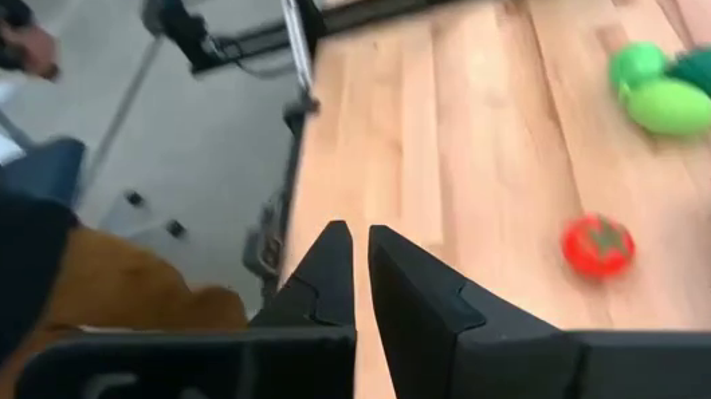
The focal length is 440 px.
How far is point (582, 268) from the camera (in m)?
0.377
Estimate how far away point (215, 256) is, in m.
1.765
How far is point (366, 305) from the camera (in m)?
0.094
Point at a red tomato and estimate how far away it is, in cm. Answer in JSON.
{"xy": [598, 247], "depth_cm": 36.4}
